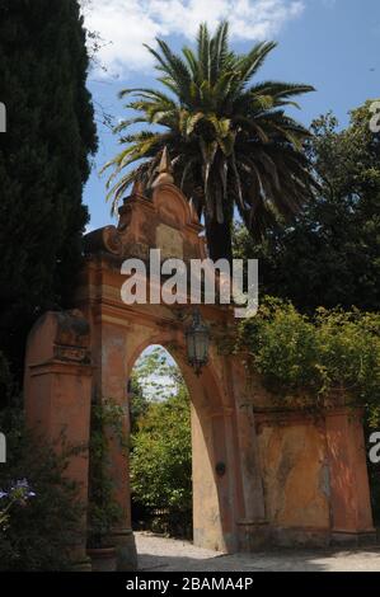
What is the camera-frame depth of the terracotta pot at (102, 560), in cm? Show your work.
Edge pixels: (89, 559), (115, 559)
Physical size parallel to the image plane: about 31.0 cm
Size in the image = 115 - 89 = 26 px
Focal length: about 650 px
Depth = focal length * physical size / size in the image = 650 * 31.0 / 26 = 775.0 cm
